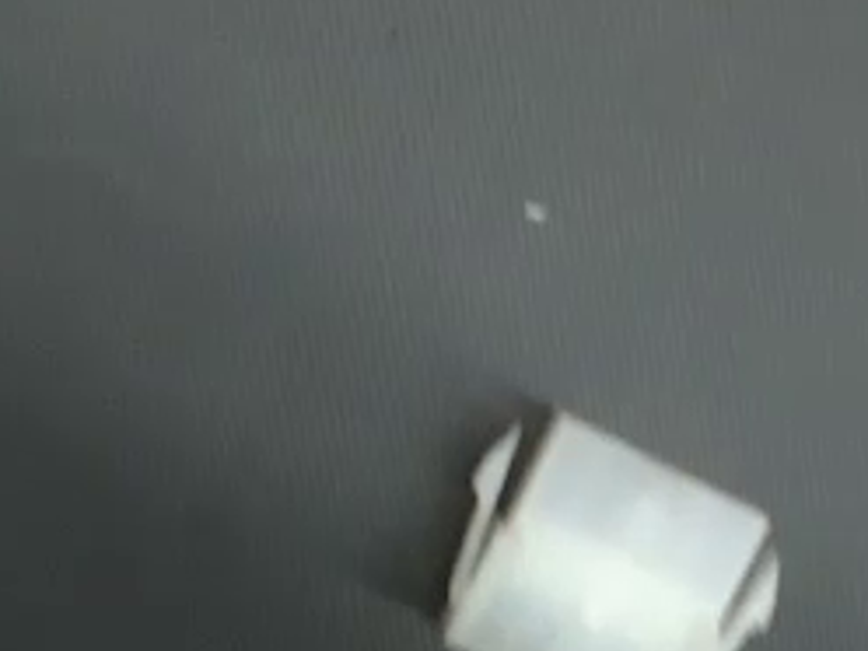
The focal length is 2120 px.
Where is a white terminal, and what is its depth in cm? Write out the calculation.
Location: (603, 579)
Opposite edges: (470, 512), (739, 647)
Apparent span = sqrt((739 - 470)^2 + (647 - 512)^2) = 301 px
True span ≈ 3.0 cm
Distance = focal length * true span / apparent span = 2120 * 3.0 / 301 = 21.1 cm
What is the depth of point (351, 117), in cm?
20.8
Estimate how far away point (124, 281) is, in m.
0.209
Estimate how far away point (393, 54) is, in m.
0.207
